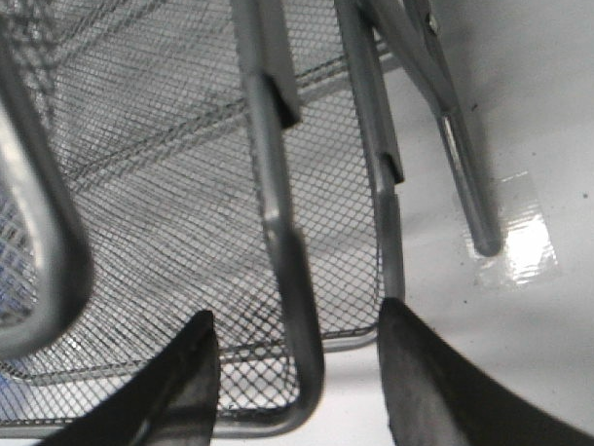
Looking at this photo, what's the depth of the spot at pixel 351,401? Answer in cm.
Estimated at 21.9 cm.
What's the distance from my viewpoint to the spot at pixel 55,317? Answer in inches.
Roughly 2.6 in from the viewpoint.
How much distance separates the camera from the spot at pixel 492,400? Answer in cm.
7.2 cm, roughly.
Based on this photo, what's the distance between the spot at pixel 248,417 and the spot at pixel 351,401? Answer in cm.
My estimate is 10.5 cm.
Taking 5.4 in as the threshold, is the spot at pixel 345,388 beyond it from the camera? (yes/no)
Yes.
